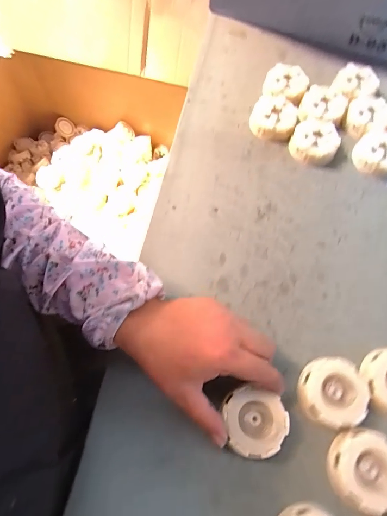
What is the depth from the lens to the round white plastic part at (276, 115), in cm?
46.9
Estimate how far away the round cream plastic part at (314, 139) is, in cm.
45.6
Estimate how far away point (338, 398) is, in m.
0.310
